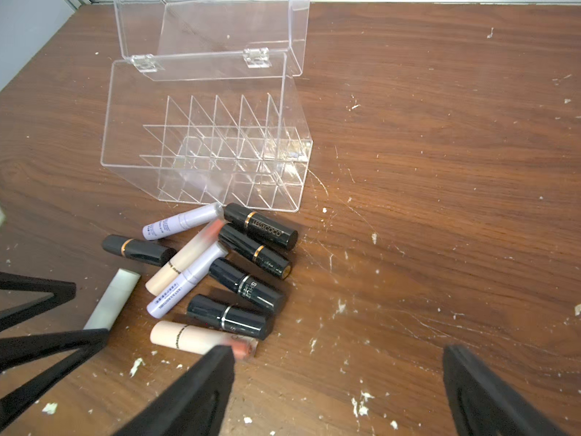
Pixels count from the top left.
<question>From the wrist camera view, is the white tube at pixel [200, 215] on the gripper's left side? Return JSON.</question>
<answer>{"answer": true}</answer>
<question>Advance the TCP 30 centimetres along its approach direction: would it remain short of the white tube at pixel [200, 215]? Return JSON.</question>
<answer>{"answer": false}</answer>
